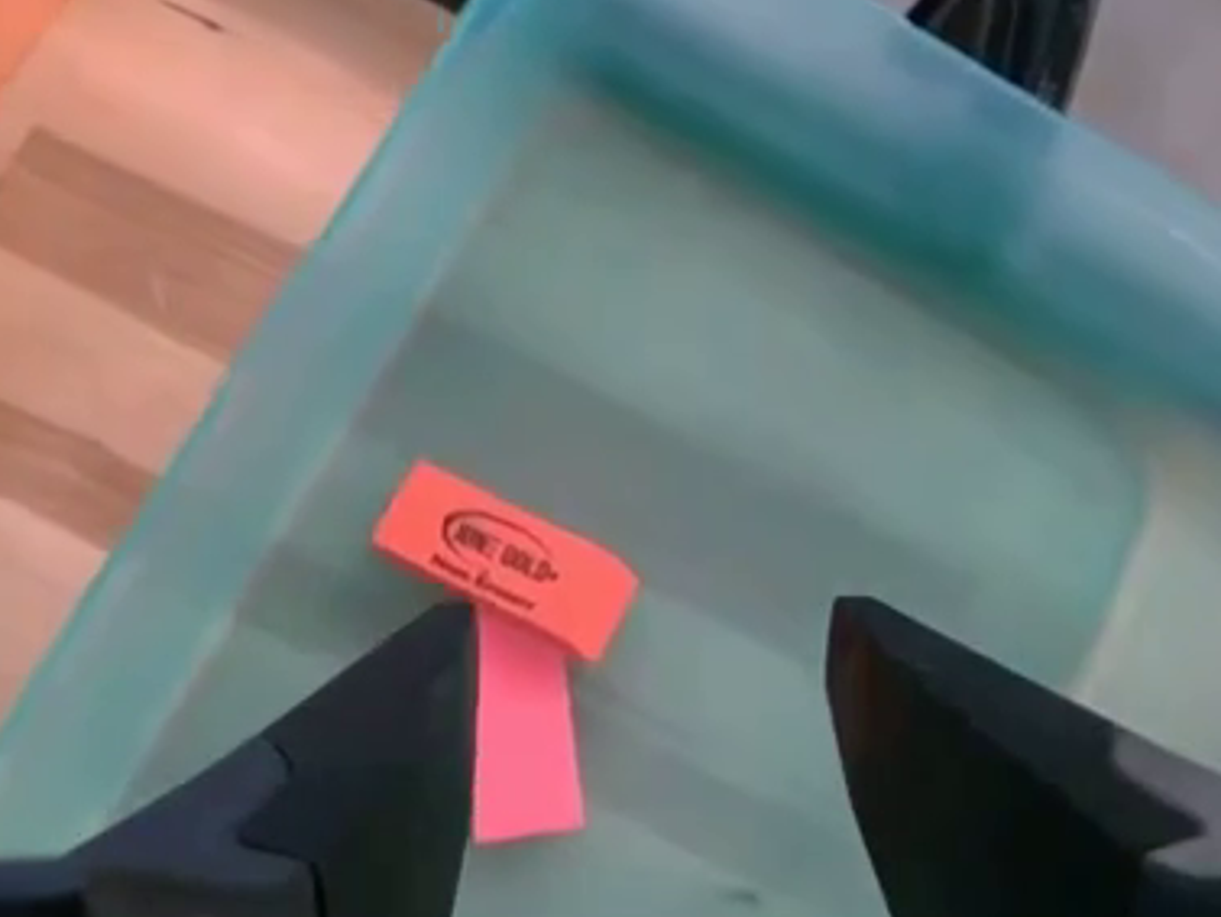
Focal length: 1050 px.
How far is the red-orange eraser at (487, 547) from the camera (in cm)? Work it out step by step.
Physical size ≈ 5.0 cm
Edge pixels: (394, 499), (619, 615)
Size in pixels = √((619 − 394)² + (615 − 499)²) = 253 px
Depth = focal length × physical size / size in pixels = 1050 × 5.0 / 253 = 20.8 cm
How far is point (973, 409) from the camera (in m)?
0.24
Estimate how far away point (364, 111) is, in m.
0.23
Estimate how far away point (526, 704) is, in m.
0.21
